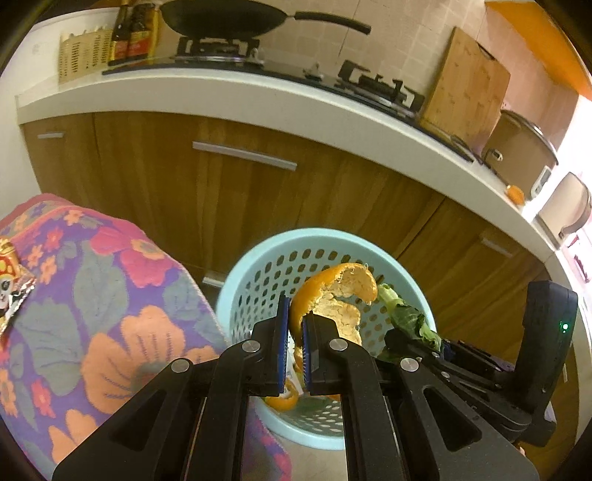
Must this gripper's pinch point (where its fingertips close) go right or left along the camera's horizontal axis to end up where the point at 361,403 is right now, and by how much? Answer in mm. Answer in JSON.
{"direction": "right", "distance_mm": 18}

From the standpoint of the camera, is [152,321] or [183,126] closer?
[152,321]

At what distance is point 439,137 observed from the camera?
286 millimetres

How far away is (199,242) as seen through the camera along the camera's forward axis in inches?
16.43

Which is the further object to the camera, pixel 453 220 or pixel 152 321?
pixel 453 220

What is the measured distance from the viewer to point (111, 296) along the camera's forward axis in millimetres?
121

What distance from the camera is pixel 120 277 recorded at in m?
0.132

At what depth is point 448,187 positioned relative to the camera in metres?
0.258

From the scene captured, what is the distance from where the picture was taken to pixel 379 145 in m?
0.236

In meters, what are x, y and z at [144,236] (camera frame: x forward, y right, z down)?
(0.207, -0.165, -0.009)

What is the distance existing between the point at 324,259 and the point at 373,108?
23.9 centimetres

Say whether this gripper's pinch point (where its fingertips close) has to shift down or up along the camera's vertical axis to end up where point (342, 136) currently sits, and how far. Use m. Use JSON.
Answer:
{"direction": "up", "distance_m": 0.158}

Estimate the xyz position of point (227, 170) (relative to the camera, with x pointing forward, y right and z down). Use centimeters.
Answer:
(29.8, -9.6, -10.5)

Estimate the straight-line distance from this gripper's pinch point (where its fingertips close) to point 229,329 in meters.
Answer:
0.099

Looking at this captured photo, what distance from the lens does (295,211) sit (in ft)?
1.128

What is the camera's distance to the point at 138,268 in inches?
5.76

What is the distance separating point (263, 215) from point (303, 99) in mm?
191

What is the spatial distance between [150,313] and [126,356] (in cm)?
3.5

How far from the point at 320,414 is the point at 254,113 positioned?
407 mm

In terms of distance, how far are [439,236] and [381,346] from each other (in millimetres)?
212

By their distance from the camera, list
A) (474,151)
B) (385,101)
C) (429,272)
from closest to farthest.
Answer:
(385,101) → (429,272) → (474,151)

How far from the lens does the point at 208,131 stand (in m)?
0.255

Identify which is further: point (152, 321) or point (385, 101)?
point (385, 101)

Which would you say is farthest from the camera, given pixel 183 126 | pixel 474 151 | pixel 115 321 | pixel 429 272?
pixel 474 151

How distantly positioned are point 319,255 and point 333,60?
2.246ft

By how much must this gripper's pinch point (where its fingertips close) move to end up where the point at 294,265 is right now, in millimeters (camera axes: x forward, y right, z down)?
(199, -2, -5)

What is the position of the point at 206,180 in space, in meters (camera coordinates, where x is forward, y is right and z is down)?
(0.314, -0.134, -0.096)
